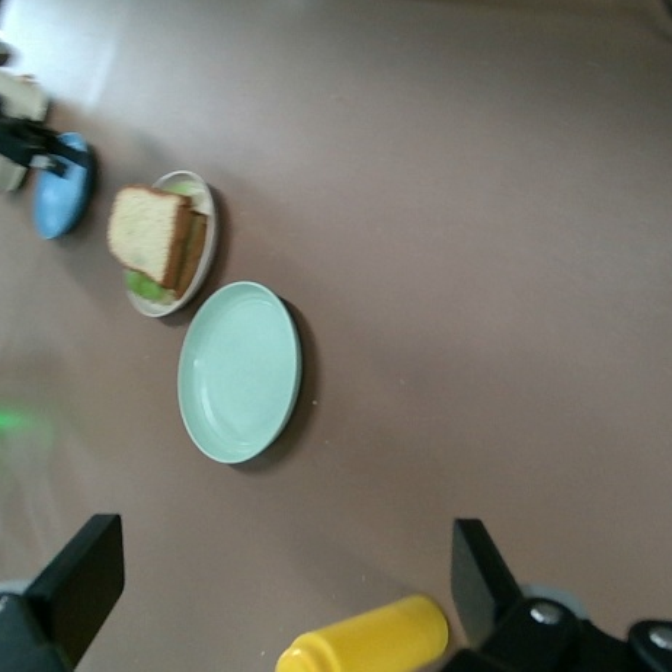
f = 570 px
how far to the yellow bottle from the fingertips 28.4 centimetres
